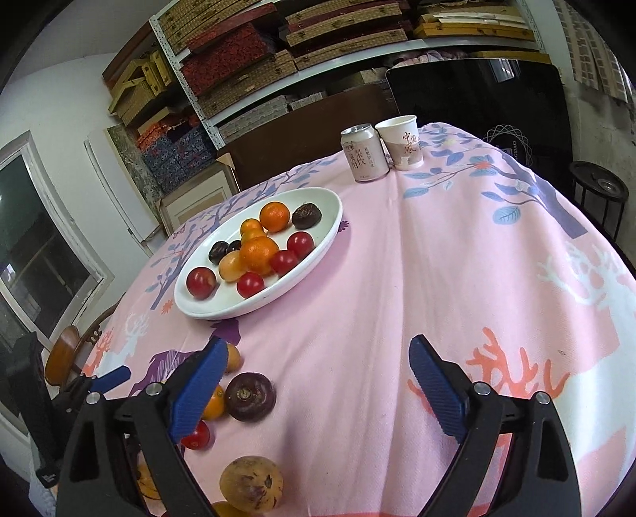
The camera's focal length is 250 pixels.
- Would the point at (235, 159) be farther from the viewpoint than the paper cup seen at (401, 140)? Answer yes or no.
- Yes.
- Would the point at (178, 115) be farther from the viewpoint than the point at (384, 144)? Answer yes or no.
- Yes.
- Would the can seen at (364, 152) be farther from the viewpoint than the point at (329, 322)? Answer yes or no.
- Yes.
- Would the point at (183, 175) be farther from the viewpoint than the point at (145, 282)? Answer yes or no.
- Yes.
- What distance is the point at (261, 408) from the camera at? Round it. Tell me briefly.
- About 0.15 meters.
